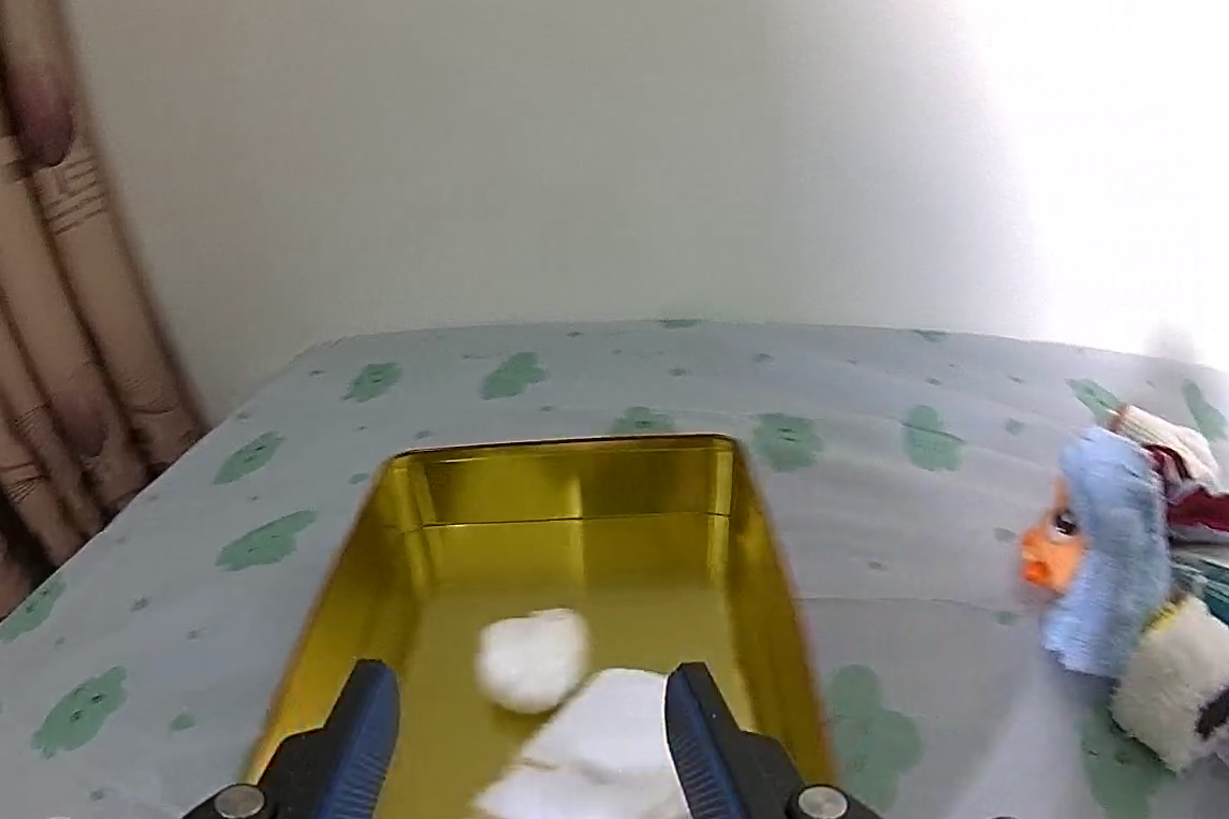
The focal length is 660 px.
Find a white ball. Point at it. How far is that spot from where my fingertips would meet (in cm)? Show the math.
Where the fingertips would meet: at (527, 669), depth: about 13.1 cm
White ball: at (533, 659), depth: about 23.7 cm
Forward = object depth - fingertip depth = 23.7 - 13.1 = 10.6 cm
Right of the fingertips: about 0.2 cm
Down from the fingertips: about 2.4 cm
Total distance = sqrt(forward^2 + right^2 + down^2) = sqrt(10.6^2 + 0.2^2 + 2.4^2) = 10.9 cm
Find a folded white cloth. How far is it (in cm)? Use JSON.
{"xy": [596, 799], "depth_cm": 18.1}
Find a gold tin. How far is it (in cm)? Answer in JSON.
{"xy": [456, 509], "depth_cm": 34.5}
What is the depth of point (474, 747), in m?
0.246
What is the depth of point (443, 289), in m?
0.582
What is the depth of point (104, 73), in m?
0.517
